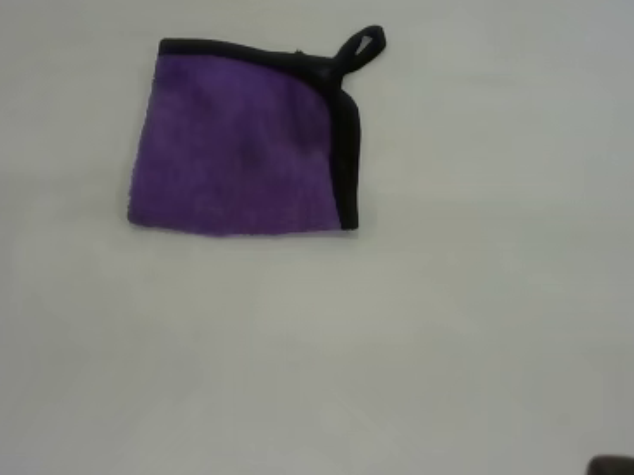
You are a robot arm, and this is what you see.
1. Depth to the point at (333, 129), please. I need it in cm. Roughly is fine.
Looks like 56 centimetres.
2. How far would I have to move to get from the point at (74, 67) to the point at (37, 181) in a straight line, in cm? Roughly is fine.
Best guess: 8 centimetres.
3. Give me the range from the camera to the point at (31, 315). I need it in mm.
Roughly 513 millimetres from the viewpoint.
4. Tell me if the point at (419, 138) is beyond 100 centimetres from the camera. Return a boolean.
False
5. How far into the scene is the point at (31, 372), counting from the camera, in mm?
It's roughly 497 millimetres from the lens.
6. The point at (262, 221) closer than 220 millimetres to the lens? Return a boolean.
False
